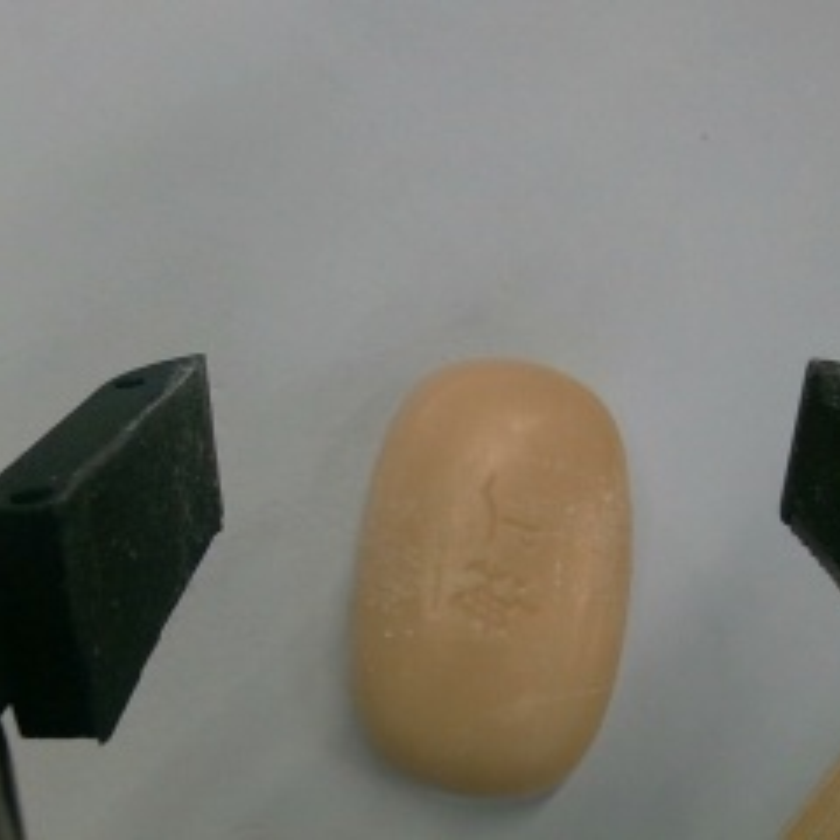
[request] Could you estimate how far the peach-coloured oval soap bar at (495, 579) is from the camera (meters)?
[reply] 0.149 meters
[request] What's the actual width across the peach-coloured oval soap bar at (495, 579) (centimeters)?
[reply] 5.5 centimeters
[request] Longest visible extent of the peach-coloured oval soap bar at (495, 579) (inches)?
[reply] 3.5 inches
